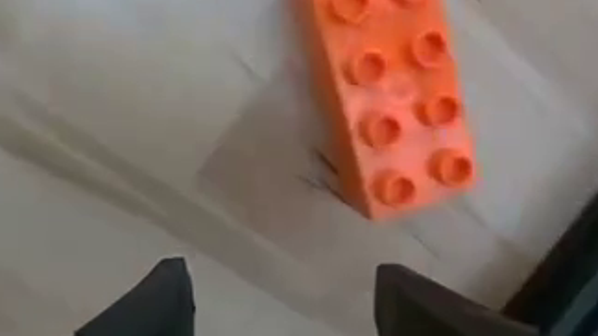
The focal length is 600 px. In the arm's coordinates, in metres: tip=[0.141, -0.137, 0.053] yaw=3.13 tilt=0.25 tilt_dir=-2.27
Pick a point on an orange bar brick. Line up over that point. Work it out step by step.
Orange bar brick: pixel (370, 6)
Going straight down, the gripper lands at: (234, 210)
Error right in the image ≈ 0.031 m
Error up in the image ≈ 0.054 m
Image right, in the arm's axes = (cos(yaw), sin(yaw)) = (cos(3.13), sin(3.13)) = (-1.000, 0.012)
Image up, in the arm's axes = (-sin(yaw), cos(yaw)) = (-0.012, -1.000)
Move = error right · image right + error up · image up = 0.031 · (-1.000, 0.012) + 0.054 · (-0.012, -1.000) = (-0.032, -0.054) m
Goal = tip + move = (0.141, -0.137) + (-0.032, -0.054) = (0.109, -0.191) m
Length of the move = √((-0.032)² + (-0.054)²) = 0.063 m
Lined up already (within 0.02 m)? 0.063 ≥ 0.02, so no
